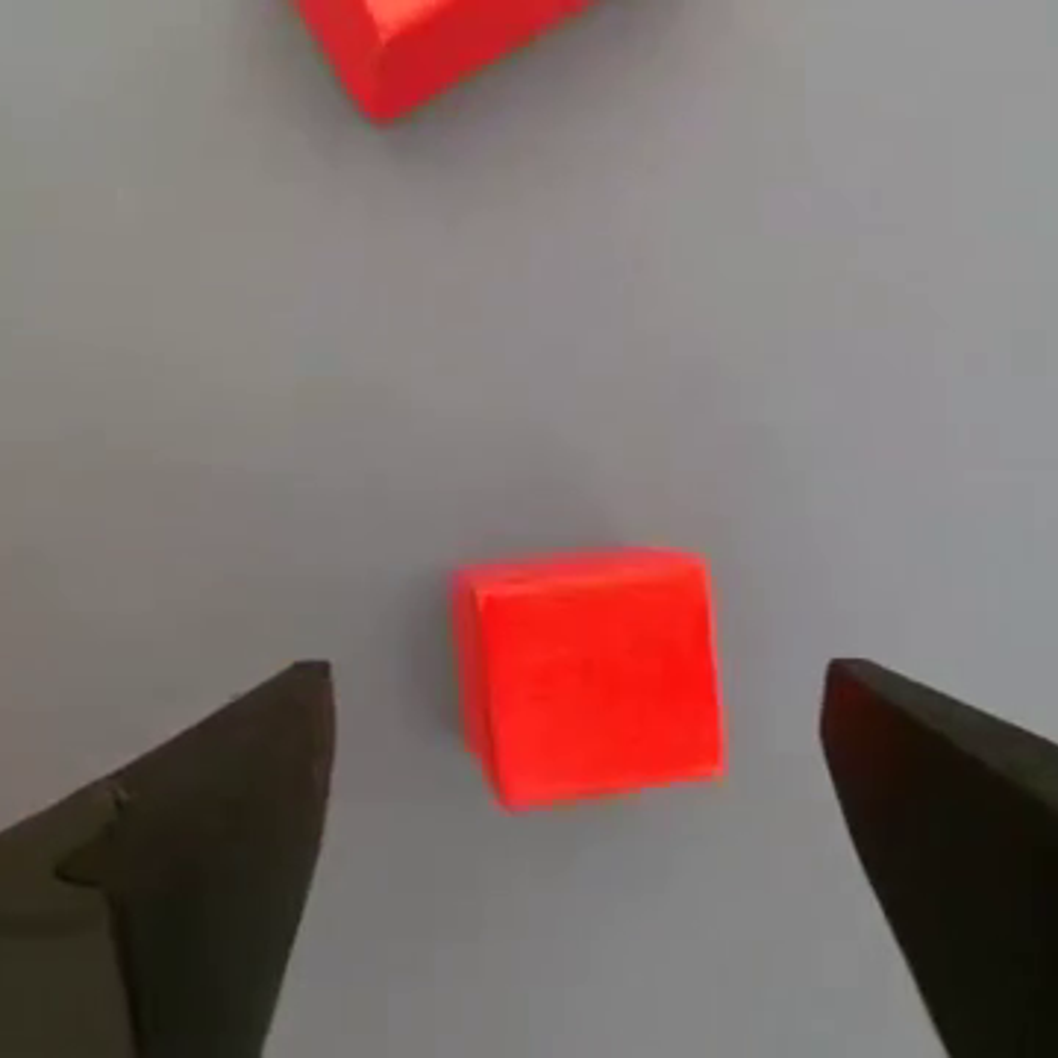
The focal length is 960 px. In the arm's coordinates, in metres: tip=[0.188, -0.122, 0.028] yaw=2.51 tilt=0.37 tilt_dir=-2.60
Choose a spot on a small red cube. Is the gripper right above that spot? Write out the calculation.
Small red cube: pixel (583, 627)
Where the gripper would land: (564, 689)
Error right in the picture: about 0.002 m
Error up in the picture: about 0.008 m
Picture right, in the arm's axes = (cos(yaw), sin(yaw)) = (cos(2.51), sin(2.51)) = (-0.807, 0.590)
Picture up, in the arm's axes = (-sin(yaw), cos(yaw)) = (-0.590, -0.807)
Move = error right * picture right + error up * picture up = 0.002 * (-0.807, 0.590) + 0.008 * (-0.590, -0.807) = (-0.006, -0.005) m
New position = tip + move = (0.188, -0.122) + (-0.006, -0.005) = (0.182, -0.127) m
Distance to move = sqrt((-0.006)^2 + (-0.005)^2) = 0.008 m
Lined up (within 0.02 m)? 0.008 < 0.02, so yes
